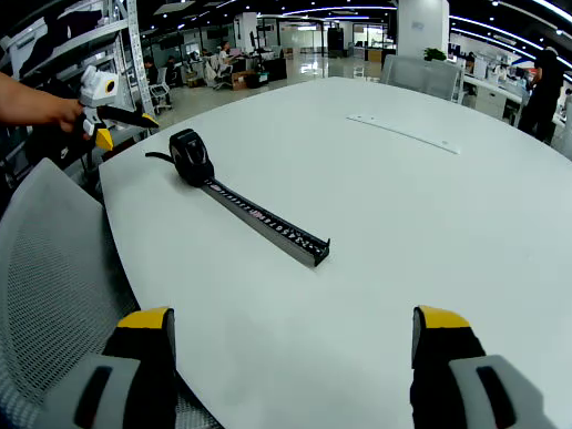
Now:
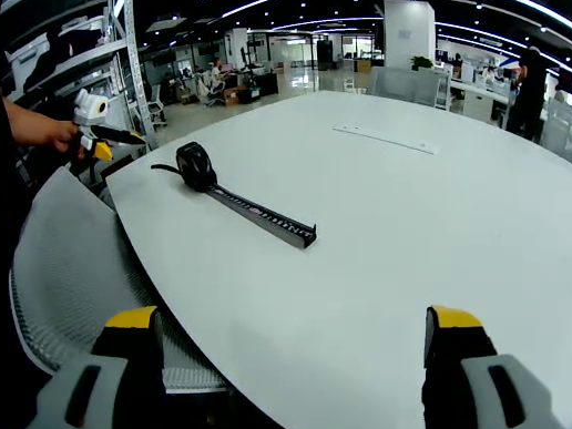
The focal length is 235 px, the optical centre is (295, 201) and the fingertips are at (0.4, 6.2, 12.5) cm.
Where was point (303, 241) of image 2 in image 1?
[314, 258]
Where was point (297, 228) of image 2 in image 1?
[307, 241]
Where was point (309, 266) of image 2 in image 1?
[320, 290]
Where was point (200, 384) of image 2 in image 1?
[189, 428]
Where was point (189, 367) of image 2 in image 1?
[180, 411]
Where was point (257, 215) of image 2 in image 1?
[259, 220]
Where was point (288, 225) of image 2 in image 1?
[296, 236]
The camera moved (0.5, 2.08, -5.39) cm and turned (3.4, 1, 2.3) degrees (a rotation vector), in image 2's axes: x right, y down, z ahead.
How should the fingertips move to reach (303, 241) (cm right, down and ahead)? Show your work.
Same point in image 1: (314, 258)
Lens distortion: small
Without the rotation = (314, 258) rotated by (-3.4, -1, -2.3) degrees = (313, 272)
Disparity in y = 272 - 241 = 31 px
Pixels from centre = 272 - 201 = 71 px
Depth = (focal length · move down - pixels from centre · move ahead) / disparity = (235 · 2.08 - 71 · (-5.39)) / 31 = (488.8 - (-382.69)) / 31 = 871.49 / 31 = 28.1 cm
Right of the camera = (x - centre x) · depth / focal length = (303 - 295) · 28.1 / 235 = 1.0 cm
Down from the camera = (y - centre y) · depth / focal length = (241 - 201) · 28.1 / 235 = 4.8 cm
Offset = (right, down, depth) - fingertips = (1.0, 4.8, 28.1) - (0.4, 6.2, 12.5) = (0.6, -1.4, 15.6) cm
Between the fingers? no
